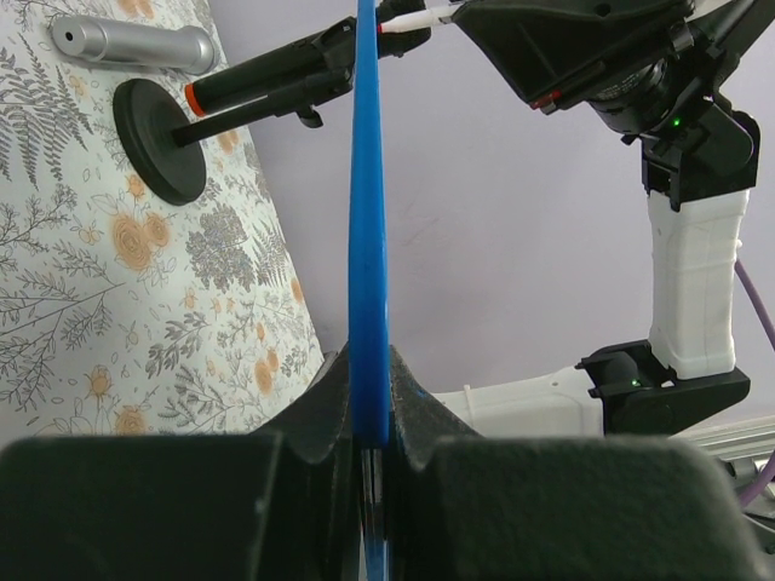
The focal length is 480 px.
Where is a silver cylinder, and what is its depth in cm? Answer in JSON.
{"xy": [90, 39], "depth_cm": 34.2}
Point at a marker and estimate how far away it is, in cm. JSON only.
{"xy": [391, 27], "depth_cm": 26.8}
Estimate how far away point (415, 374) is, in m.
0.83
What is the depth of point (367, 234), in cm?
9.0
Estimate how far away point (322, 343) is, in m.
0.82
